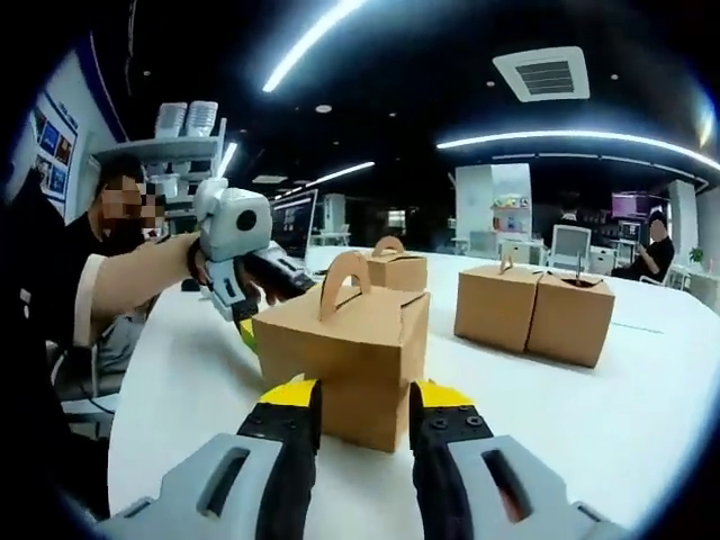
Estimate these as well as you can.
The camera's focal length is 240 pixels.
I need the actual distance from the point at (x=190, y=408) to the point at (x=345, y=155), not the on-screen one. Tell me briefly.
My estimate is 16.6 feet.
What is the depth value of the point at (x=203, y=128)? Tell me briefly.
It's roughly 5.1 feet from the lens.
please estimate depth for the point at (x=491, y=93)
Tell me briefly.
About 6.2 feet.
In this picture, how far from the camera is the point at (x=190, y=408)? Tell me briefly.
Looks like 0.4 feet.
